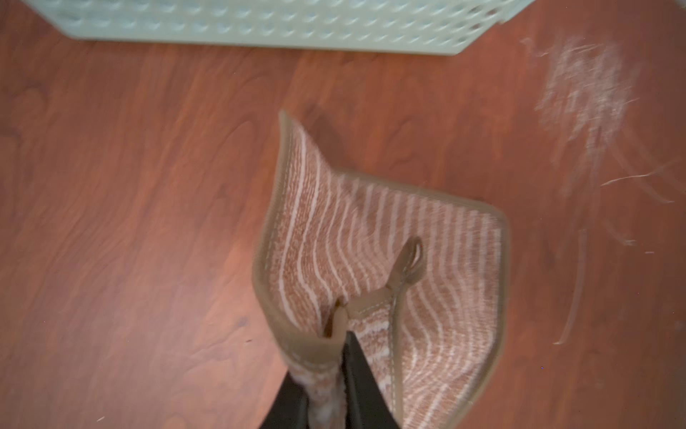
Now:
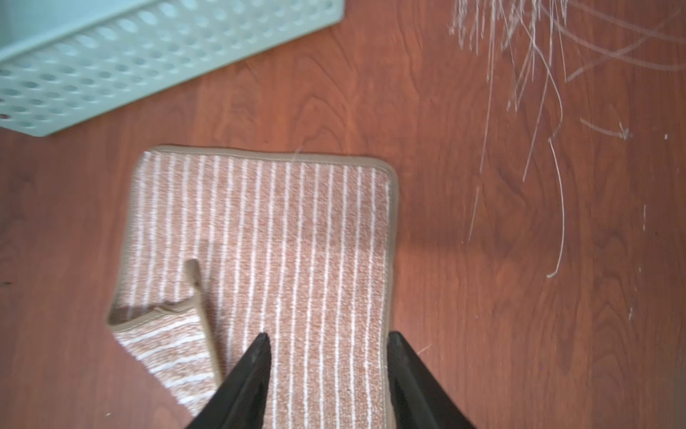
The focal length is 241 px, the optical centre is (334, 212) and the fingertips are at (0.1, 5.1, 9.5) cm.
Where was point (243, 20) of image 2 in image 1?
[392, 18]
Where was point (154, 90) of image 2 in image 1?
[249, 42]
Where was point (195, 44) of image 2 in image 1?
[330, 19]
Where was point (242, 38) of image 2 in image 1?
[374, 32]
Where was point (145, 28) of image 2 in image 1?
out of view
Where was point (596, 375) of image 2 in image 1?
out of view
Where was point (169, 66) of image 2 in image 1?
[287, 27]
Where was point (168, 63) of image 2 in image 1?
[288, 24]
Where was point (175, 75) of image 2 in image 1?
[282, 38]
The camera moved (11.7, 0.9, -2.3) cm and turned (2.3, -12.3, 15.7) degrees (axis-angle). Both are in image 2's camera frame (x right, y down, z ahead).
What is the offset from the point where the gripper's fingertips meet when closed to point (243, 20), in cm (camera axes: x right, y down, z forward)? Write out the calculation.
In image 1: (392, 18)
Lens distortion: small
Corrected for the turn = (392, 18) rotated by (-2.3, 12.3, -15.7) degrees = (390, 8)
Parallax in x = 390 - 243 = 147 px
Pixels from centre = 390 - 334 = 56 px
Depth = (focal length × move right - pixels from centre × move ahead) / parallax = (241 × 11.7 - 56 × (-2.3)) / 147 = (2819.7 - (-128.8)) / 147 = 2948.5 / 147 = 20.1 cm
Right of the camera ≈ -7.6 cm
Down from the camera ≈ -15.0 cm
Offset = (right, down, depth) - fingertips = (-7.6, -15.0, 20.1) - (0.1, 5.1, 9.5) = (-7.7, -20.1, 10.6) cm
Is that point where the fingertips would close? no
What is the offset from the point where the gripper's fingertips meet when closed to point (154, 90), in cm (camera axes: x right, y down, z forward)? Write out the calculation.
In image 1: (249, 42)
Lens distortion: small
Corrected for the turn = (249, 42) rotated by (-2.3, 12.3, -15.7) degrees = (268, 86)
Parallax in x = 268 - 154 = 114 px
Pixels from centre = 268 - 334 = -66 px
Depth = (focal length × move right - pixels from centre × move ahead) / parallax = (241 × 11.7 - (-66) × (-2.3)) / 114 = (2819.7 - 151.8) / 114 = 2667.9 / 114 = 23.4 cm
Right of the camera ≈ -17.6 cm
Down from the camera ≈ -11.1 cm
Offset = (right, down, depth) - fingertips = (-17.6, -11.1, 23.4) - (0.1, 5.1, 9.5) = (-17.7, -16.2, 13.9) cm
Is that point where the fingertips would close? no
